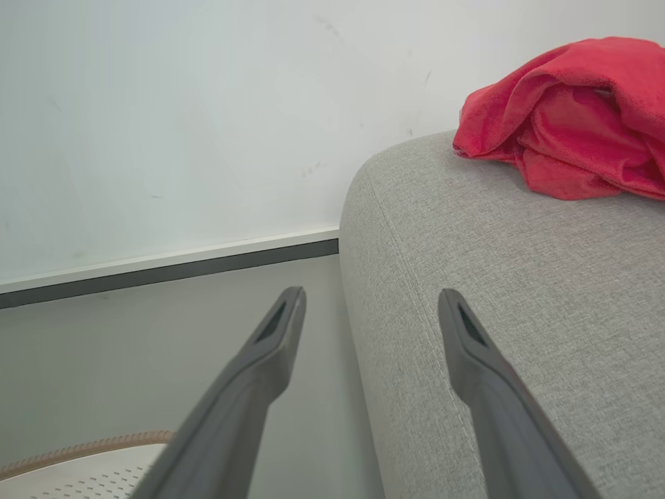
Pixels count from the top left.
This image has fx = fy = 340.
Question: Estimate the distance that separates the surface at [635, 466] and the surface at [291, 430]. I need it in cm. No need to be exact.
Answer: about 45 cm

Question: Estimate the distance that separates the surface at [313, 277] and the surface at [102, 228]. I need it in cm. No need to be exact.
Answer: about 41 cm

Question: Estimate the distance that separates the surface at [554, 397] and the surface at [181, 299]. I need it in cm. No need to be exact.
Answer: about 73 cm

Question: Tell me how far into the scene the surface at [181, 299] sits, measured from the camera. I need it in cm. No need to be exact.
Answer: about 74 cm

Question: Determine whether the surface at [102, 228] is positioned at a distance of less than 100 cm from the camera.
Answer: yes

